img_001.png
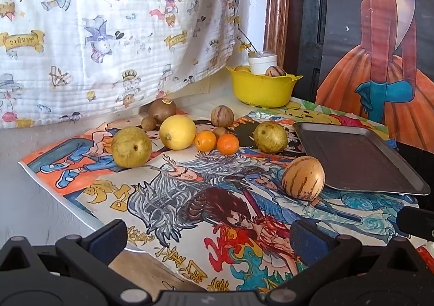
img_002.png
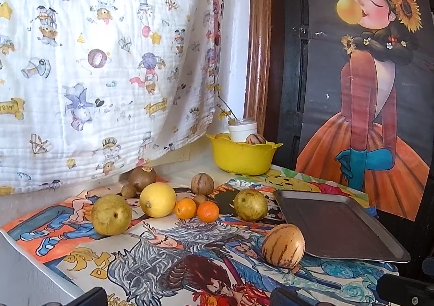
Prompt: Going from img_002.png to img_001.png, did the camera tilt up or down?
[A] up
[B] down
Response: [B]

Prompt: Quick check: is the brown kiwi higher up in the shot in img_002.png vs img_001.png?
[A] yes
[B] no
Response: [B]

